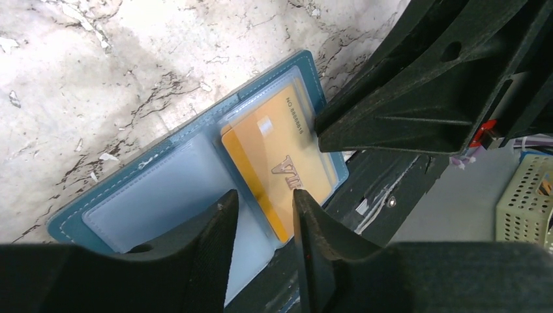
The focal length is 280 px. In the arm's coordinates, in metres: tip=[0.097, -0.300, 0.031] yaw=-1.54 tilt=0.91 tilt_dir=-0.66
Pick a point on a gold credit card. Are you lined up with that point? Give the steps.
Gold credit card: pixel (269, 143)
Spot straight below the gripper: (250, 188)
Error right in the picture: about 0.014 m
Error up in the picture: about 0.025 m
Picture right, in the arm's axes = (cos(yaw), sin(yaw)) = (cos(-1.54), sin(-1.54)) = (0.031, -1.000)
Picture up, in the arm's axes = (-sin(yaw), cos(yaw)) = (1.000, 0.031)
Move = error right * picture right + error up * picture up = 0.014 * (0.031, -1.000) + 0.025 * (1.000, 0.031) = (0.025, -0.013) m
Goal = tip + move = (0.097, -0.300) + (0.025, -0.013) = (0.122, -0.313) m
Length of the move = sqrt(0.025^2 + (-0.013)^2) = 0.028 m
Lined up (within 0.02 m)? 0.028 >= 0.02, so no
